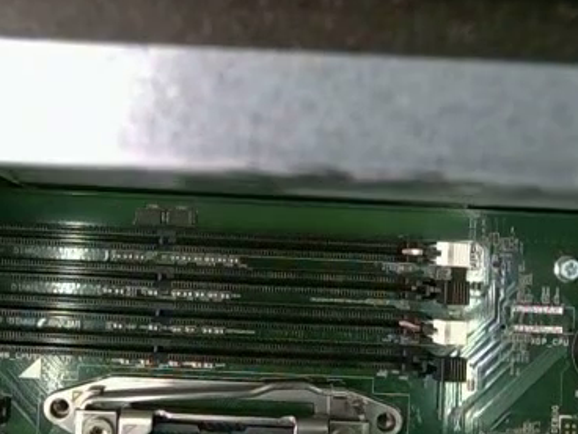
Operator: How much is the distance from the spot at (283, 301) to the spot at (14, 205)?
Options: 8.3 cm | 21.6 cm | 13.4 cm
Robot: 8.3 cm
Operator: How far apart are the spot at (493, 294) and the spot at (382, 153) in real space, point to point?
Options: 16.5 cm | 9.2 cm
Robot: 16.5 cm
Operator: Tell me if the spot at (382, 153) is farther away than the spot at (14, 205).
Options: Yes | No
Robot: No
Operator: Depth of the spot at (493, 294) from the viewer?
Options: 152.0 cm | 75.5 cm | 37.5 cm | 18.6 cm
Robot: 18.6 cm
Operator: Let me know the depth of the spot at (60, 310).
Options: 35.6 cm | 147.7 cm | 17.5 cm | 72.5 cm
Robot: 17.5 cm
